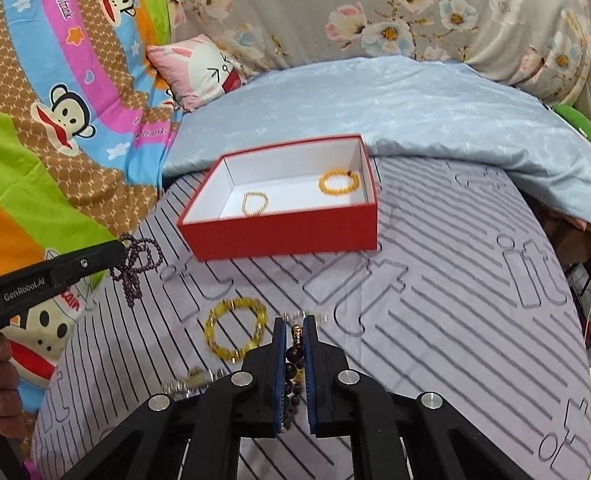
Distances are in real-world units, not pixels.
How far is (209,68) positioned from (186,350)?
41.26 inches

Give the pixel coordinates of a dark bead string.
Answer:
[296, 359]

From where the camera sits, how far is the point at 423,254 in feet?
0.904

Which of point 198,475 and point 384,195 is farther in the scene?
point 384,195

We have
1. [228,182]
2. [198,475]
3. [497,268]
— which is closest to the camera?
[198,475]

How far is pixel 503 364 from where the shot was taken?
6.54 inches

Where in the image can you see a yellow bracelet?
[236,329]

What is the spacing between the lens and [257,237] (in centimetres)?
29.8

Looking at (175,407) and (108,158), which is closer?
(175,407)

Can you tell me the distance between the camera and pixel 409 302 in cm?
23.9

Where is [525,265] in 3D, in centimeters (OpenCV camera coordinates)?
(26.7, 2.3, 22.5)

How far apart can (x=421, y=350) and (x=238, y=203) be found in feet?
1.109

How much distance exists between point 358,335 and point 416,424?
0.180 meters

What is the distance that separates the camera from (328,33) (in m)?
0.879

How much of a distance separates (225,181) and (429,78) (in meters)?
0.803

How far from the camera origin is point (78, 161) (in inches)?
16.60

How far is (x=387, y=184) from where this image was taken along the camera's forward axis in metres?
0.380

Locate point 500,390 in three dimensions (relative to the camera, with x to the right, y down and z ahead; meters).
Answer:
(0.177, 0.124, 0.151)

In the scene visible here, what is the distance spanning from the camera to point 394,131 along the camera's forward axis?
0.435 meters
